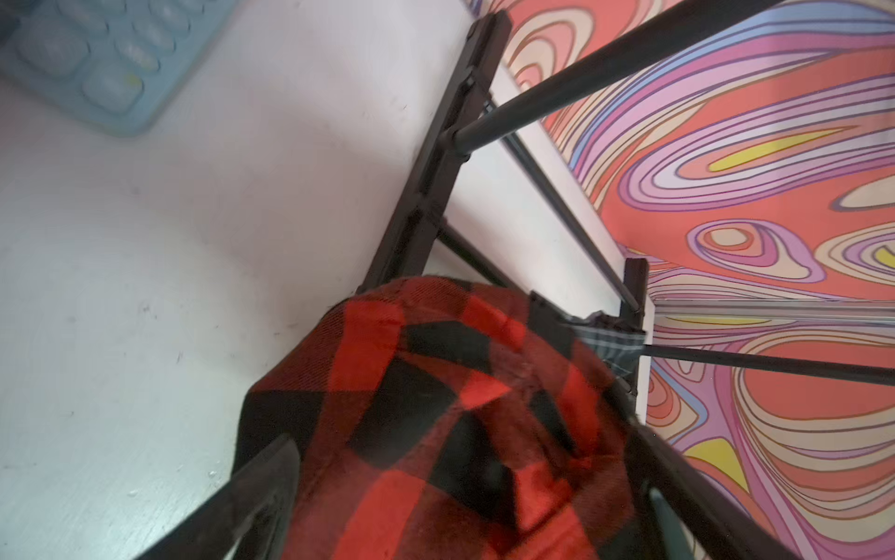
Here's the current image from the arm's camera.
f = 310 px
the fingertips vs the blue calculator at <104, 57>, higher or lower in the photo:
lower
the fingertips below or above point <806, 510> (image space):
above
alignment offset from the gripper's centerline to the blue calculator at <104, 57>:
left by 17.7 centimeters, up by 10.9 centimeters
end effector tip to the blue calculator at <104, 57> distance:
24.4 centimeters
